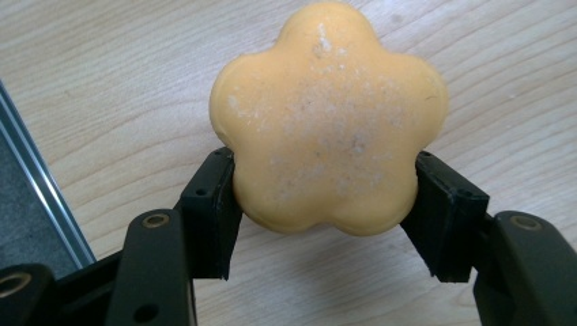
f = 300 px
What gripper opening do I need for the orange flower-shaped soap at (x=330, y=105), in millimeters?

60 mm

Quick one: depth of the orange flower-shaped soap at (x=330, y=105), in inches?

3 in

